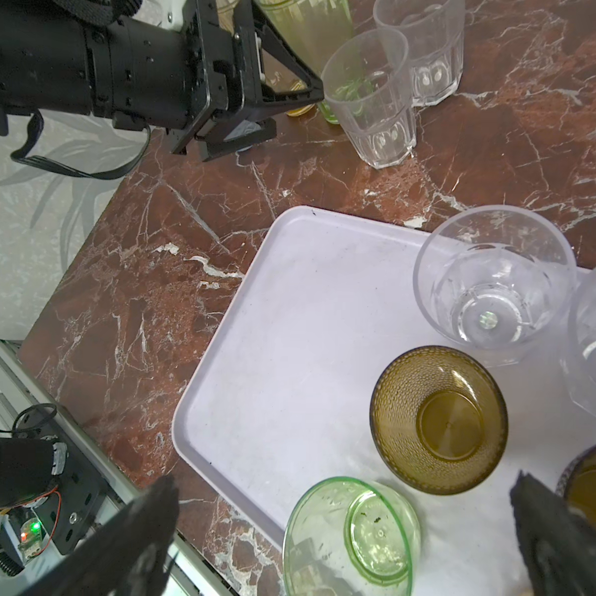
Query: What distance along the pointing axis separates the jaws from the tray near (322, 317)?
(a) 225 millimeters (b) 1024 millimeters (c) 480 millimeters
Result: (a) 225 millimeters
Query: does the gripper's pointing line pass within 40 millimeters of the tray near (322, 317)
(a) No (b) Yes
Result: (a) No
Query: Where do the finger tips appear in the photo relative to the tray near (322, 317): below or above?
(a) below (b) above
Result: (a) below
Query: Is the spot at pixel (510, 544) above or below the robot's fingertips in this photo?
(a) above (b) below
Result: (b) below
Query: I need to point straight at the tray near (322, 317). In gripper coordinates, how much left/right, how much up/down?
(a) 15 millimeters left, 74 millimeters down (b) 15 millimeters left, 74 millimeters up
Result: (a) 15 millimeters left, 74 millimeters down
